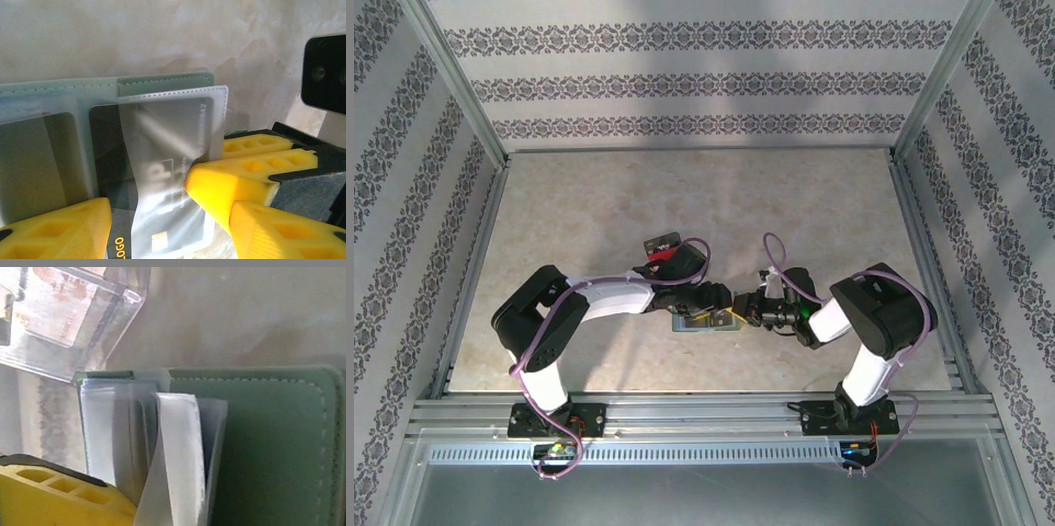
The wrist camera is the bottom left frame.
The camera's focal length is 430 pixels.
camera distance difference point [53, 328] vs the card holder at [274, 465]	14 centimeters
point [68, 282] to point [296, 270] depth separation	10 centimeters
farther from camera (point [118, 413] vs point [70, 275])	point [70, 275]
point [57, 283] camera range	18 centimeters
